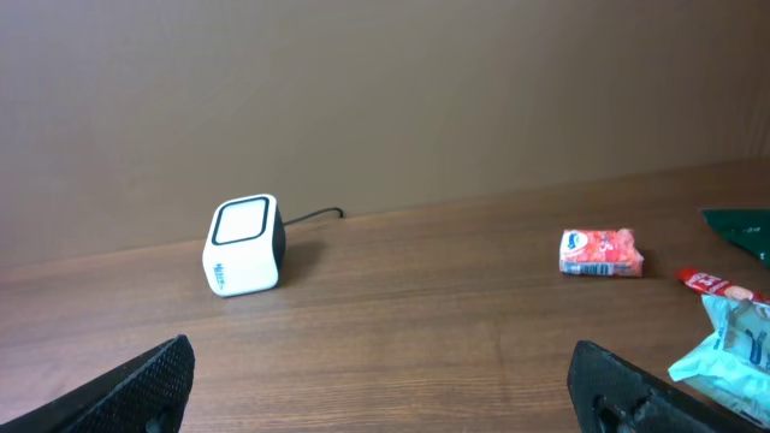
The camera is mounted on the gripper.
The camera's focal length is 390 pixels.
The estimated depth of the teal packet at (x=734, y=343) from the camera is twenty-seven centimetres.
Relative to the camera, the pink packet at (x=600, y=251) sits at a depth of thirty-nine centimetres.
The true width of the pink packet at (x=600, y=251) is five centimetres.
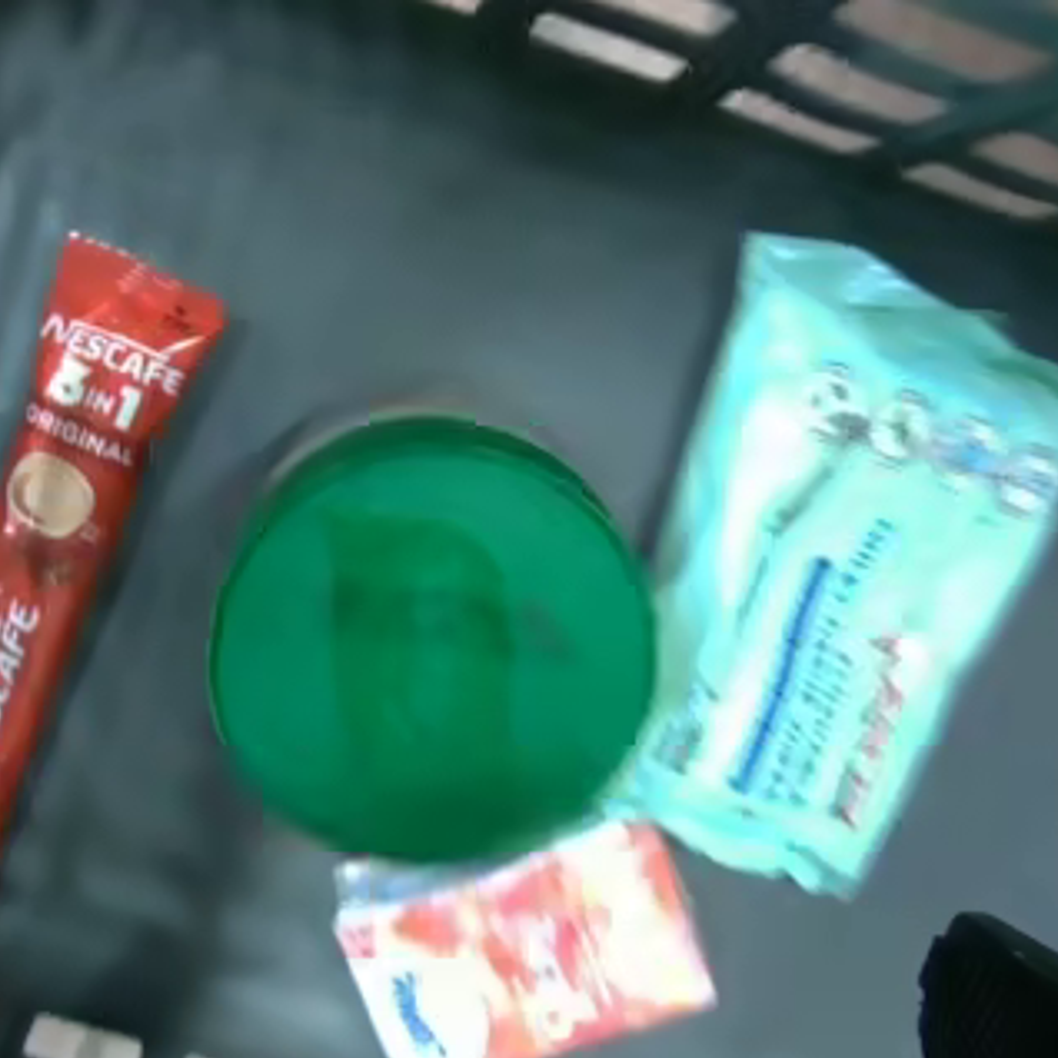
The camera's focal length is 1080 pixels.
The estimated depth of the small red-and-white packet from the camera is twenty-five centimetres.
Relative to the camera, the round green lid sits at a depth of seventeen centimetres.
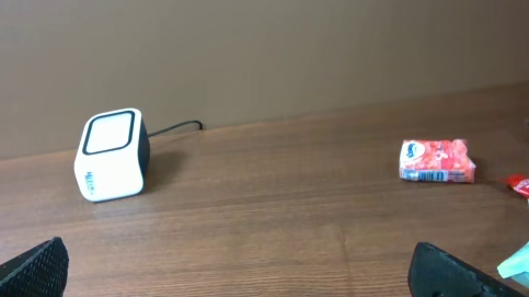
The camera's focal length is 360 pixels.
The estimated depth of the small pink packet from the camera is thirty-nine centimetres.
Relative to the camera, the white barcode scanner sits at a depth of forty-seven centimetres.
